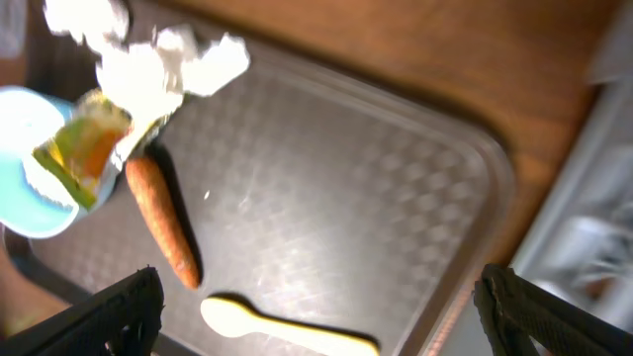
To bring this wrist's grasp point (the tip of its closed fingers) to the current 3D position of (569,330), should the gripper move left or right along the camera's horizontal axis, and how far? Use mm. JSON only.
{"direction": "right", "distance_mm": 48}

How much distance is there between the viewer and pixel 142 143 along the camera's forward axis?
0.267 meters

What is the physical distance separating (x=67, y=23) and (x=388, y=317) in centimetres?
34.1

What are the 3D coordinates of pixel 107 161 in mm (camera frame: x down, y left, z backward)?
(-12, 161, -249)

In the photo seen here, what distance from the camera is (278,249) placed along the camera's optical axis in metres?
0.269

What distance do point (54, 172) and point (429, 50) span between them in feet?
0.894

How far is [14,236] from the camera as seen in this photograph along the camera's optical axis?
1.093 feet

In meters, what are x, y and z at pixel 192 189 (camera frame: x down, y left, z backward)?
(0.011, 0.105, -0.278)

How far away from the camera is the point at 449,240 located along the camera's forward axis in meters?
0.236

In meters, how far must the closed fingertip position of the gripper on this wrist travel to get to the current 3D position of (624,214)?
0.159

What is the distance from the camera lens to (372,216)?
0.246 metres

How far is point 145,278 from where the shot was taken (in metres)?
0.089

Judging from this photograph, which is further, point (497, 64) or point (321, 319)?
point (321, 319)

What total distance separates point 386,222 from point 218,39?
0.191m

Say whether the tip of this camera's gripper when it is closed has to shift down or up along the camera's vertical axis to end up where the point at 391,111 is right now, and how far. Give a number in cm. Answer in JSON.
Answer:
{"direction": "up", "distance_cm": 8.1}

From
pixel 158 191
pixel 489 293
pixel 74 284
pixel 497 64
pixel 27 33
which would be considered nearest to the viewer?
pixel 489 293

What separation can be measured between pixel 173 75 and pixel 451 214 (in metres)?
0.224

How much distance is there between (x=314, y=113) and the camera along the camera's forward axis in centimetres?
24.3

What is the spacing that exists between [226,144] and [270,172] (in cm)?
4.4

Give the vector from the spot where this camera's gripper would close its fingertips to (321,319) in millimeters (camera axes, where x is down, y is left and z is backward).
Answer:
(86, -7, -176)

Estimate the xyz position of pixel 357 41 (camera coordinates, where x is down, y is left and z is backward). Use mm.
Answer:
(-97, -32, -229)

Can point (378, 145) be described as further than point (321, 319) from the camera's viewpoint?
No

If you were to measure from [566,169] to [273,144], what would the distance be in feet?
0.639

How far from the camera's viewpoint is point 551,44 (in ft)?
0.666

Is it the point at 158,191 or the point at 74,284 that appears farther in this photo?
the point at 74,284

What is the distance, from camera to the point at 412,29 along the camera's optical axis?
0.220m

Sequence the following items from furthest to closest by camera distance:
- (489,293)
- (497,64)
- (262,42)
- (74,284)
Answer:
(74,284), (262,42), (497,64), (489,293)
